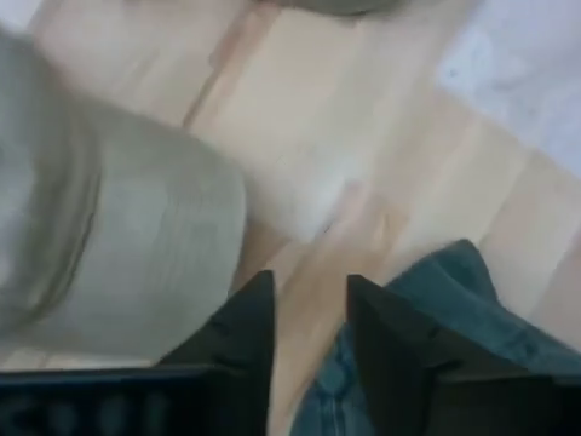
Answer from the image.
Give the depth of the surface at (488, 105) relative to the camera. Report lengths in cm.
24.3
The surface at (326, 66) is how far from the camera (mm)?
242
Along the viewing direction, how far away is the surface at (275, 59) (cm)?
24.1
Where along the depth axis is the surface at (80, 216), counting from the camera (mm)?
172
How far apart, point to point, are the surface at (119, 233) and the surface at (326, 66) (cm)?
15.6
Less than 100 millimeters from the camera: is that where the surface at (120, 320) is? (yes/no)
no
